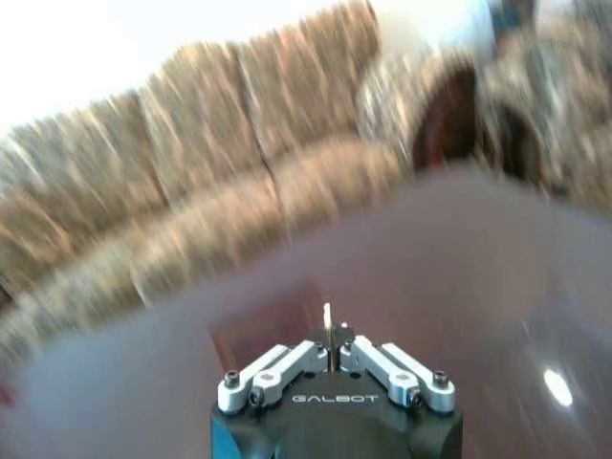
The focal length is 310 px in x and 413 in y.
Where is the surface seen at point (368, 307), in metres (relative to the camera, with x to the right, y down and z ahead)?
(0.106, 0.099, 0.552)

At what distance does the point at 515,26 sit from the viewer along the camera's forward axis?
6.098ft

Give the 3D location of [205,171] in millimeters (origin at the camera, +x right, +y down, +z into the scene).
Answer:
(-554, -245, 1665)

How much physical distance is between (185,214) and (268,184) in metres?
0.39

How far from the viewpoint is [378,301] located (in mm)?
557

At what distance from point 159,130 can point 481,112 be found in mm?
1523

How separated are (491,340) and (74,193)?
6.145 feet

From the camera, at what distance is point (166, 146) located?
1.64 metres

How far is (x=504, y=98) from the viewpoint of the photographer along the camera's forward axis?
1047mm

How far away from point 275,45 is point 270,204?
77.3cm

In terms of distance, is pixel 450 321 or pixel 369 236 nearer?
pixel 450 321

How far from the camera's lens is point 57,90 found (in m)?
1.76

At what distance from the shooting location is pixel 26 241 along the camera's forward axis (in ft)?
4.23

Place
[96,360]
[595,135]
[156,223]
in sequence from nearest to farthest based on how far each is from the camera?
[96,360] < [595,135] < [156,223]

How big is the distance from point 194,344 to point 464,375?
49.1 cm

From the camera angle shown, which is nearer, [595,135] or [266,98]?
[595,135]

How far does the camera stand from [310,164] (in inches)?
57.39

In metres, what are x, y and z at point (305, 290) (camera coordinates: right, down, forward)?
(-0.007, 0.090, 0.650)

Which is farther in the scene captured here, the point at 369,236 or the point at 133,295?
the point at 133,295

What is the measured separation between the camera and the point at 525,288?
18.70 inches

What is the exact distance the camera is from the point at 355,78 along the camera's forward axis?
1708 millimetres

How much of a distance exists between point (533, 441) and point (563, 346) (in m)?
0.12

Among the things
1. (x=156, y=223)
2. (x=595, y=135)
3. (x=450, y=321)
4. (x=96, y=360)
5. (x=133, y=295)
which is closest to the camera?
(x=450, y=321)
